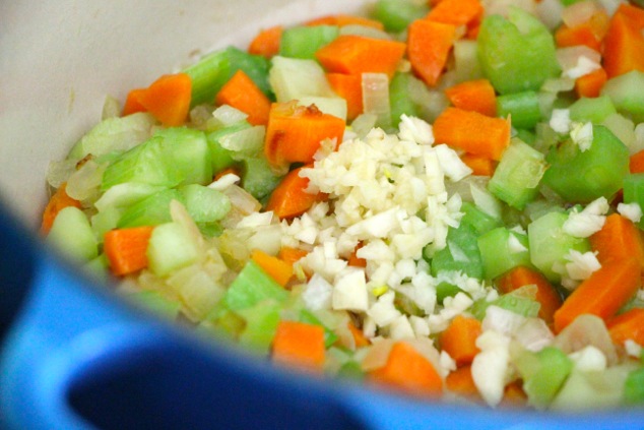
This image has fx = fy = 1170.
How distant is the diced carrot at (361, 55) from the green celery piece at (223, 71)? My estimate is 2.8 centimeters.
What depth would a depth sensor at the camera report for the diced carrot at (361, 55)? Depth: 23.9 centimeters.
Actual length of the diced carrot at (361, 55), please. Looks like 1.8 centimeters.
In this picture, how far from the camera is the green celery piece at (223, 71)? The camera is 24.1 centimeters from the green celery piece at (223, 71).
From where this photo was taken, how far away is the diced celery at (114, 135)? Estimated at 22.7 centimeters.
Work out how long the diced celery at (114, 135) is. Approximately 1.8 centimeters.
